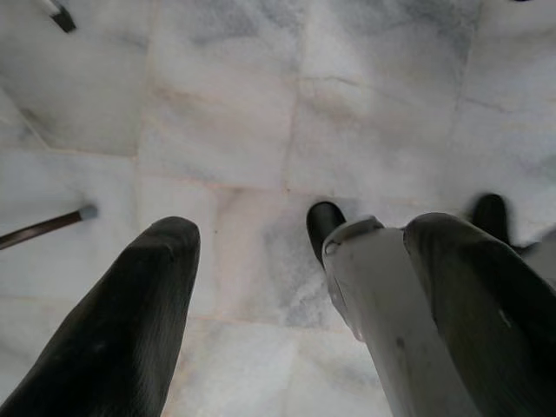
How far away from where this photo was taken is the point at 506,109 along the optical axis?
23.69 inches

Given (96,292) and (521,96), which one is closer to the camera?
(96,292)

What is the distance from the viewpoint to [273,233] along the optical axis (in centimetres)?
63.9

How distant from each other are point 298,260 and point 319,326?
0.13 meters

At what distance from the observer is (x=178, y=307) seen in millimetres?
77

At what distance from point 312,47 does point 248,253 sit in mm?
383

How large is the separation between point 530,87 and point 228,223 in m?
0.58

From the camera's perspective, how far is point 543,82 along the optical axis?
23.42 inches

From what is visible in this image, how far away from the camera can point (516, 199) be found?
1.984 ft

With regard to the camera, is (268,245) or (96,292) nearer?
(96,292)

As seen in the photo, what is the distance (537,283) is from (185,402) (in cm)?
75.6

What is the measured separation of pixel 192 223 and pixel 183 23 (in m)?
0.63

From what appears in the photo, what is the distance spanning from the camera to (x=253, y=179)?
2.083ft

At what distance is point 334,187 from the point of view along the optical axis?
62.8cm

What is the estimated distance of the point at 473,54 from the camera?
598mm

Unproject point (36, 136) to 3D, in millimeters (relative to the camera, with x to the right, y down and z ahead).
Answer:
(-457, -131, 652)

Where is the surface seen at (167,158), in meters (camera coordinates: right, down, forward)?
(-0.207, -0.088, 0.638)

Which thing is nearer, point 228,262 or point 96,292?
point 96,292

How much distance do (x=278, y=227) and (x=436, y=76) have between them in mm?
380

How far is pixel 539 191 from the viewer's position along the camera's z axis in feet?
1.98

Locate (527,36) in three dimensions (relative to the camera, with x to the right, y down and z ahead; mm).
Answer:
(418, -289, 591)
